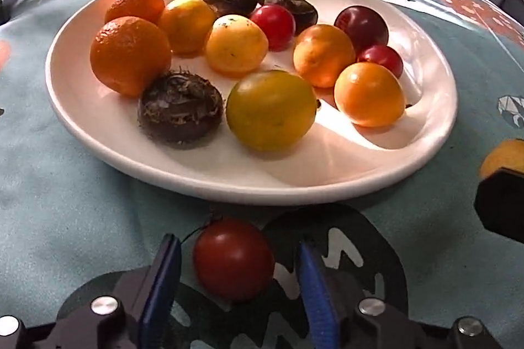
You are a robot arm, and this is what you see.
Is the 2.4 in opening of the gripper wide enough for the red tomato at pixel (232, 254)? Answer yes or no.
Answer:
yes
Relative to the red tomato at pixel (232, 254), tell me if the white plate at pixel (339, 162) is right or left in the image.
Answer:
right
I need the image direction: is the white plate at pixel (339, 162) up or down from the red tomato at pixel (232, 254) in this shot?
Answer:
up
